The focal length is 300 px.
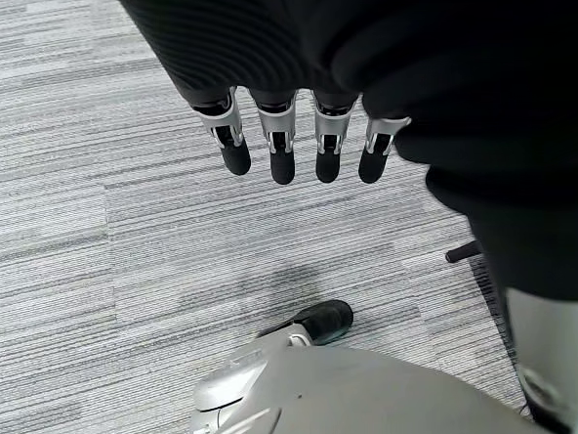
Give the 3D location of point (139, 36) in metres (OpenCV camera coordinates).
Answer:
(-0.353, -0.424, 0.769)

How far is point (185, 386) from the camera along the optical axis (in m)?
0.503

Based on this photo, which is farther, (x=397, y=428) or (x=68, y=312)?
(x=68, y=312)

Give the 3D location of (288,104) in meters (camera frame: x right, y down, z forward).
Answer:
(0.000, -0.051, 0.144)

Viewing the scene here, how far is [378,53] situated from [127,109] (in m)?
0.747

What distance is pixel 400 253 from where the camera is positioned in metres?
0.595

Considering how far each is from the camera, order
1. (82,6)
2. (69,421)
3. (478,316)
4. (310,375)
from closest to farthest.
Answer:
(310,375)
(69,421)
(478,316)
(82,6)

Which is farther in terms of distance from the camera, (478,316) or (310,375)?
(478,316)

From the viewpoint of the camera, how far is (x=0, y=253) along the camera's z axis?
1.858 ft

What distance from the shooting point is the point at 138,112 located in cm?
68.3

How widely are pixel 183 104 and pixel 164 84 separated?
68mm

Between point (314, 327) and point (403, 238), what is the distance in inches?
10.14

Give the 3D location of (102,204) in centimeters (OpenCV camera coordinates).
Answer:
(-35.7, -2.2, 60.4)

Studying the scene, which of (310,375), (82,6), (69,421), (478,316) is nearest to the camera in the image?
(310,375)

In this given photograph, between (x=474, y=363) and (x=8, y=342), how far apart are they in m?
0.809

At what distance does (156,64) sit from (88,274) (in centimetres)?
48.9

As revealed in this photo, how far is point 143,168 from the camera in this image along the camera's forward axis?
24.98 inches

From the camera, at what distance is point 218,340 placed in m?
0.527

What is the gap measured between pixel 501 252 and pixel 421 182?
645 mm

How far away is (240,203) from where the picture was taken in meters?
0.619

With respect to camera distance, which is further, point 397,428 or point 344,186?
point 344,186

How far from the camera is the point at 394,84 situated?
2.40 inches

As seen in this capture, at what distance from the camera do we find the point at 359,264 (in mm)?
583
